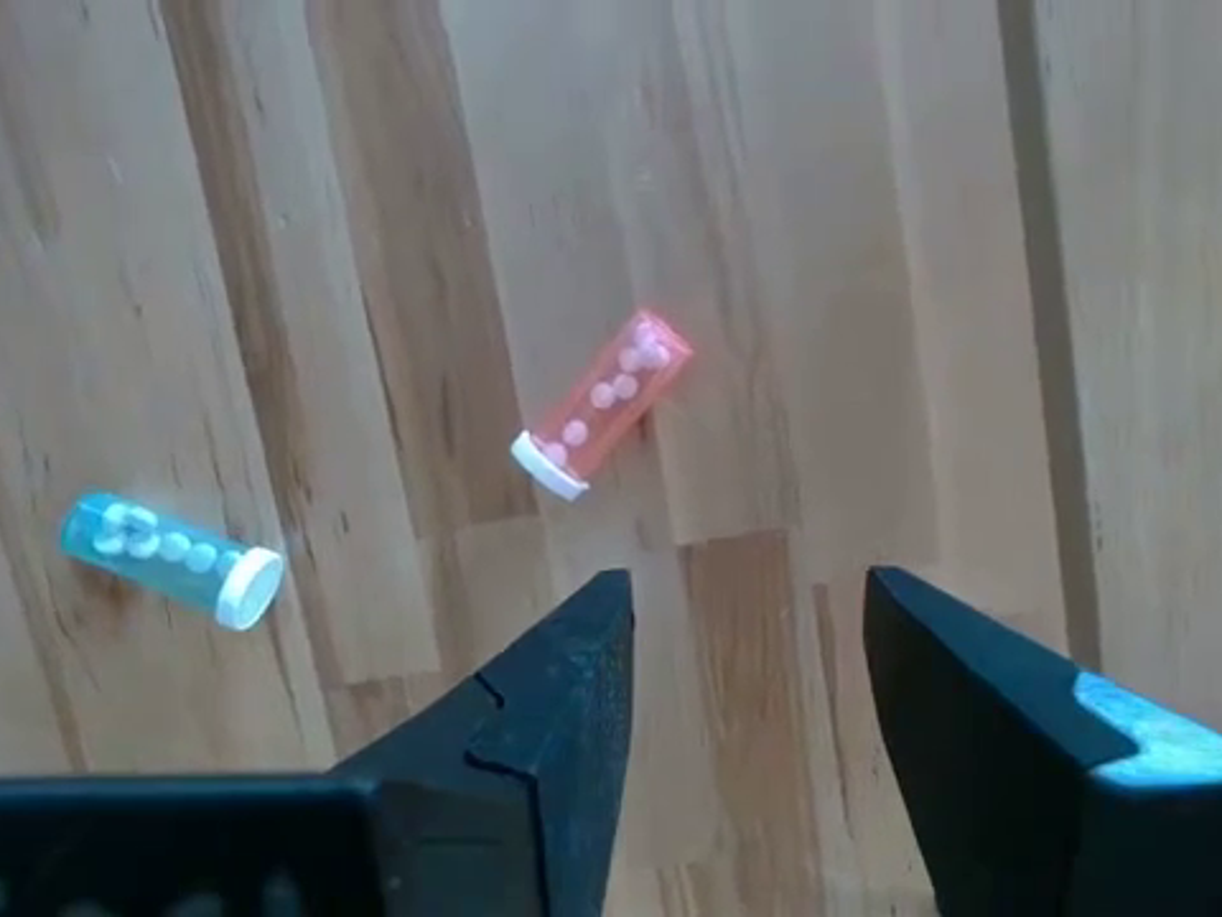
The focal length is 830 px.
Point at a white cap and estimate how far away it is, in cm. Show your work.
Pixel: (250, 584)
Edges: (227, 625), (271, 550)
Apparent size = sqrt((271 - 227)^2 + (625 - 550)^2) = 87 px
Physical size: about 2.7 cm
Depth = focal length * physical size / apparent size = 830 * 2.7 / 87 = 25.8 cm
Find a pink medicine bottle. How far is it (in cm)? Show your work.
Pixel: (561, 449)
Edges: (537, 480), (666, 325)
Apparent size = sqrt((666 - 537)^2 + (480 - 325)^2) = 202 px
Physical size: about 6.4 cm
Depth = focal length * physical size / apparent size = 830 * 6.4 / 202 = 26.3 cm
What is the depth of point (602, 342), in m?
0.269
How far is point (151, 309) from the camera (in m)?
0.264
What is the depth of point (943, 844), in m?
0.083
